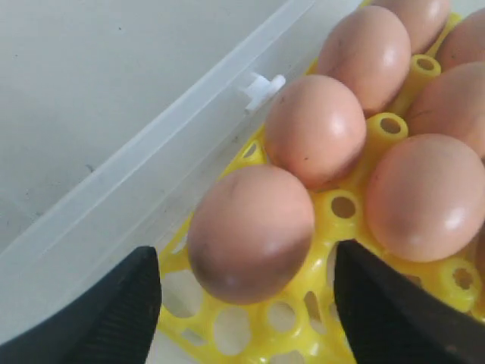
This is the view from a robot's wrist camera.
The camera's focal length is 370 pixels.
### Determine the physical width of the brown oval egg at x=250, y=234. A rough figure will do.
4 cm or so.

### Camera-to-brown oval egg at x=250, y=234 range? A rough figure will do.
It's 12 cm away.

